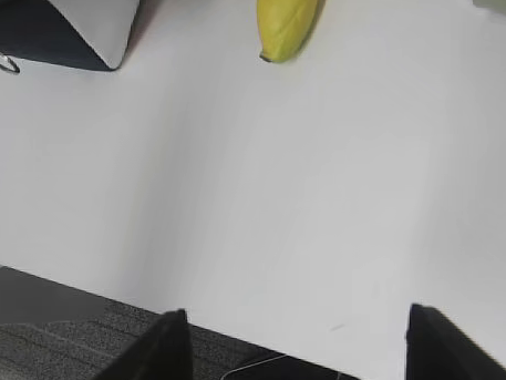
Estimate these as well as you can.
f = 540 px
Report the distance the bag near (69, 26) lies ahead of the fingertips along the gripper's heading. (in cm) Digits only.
28.7

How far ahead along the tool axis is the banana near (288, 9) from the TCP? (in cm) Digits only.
25.2

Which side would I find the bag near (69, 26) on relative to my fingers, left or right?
left

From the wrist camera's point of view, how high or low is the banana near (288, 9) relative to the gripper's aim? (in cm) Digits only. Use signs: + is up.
6.0

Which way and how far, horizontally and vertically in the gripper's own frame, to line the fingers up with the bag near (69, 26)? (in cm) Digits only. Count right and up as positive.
(-14.3, 4.8)

